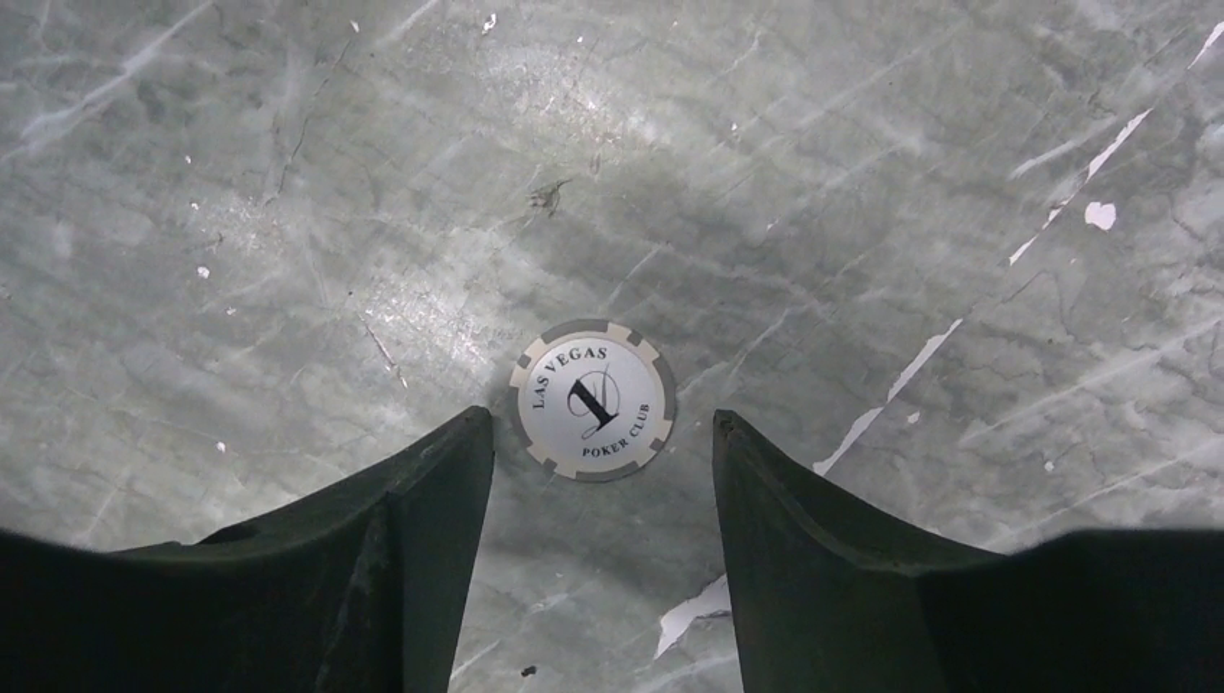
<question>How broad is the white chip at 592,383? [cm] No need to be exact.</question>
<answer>roughly 4 cm</answer>
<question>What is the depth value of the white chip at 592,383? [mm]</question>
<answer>The depth is 150 mm.</answer>
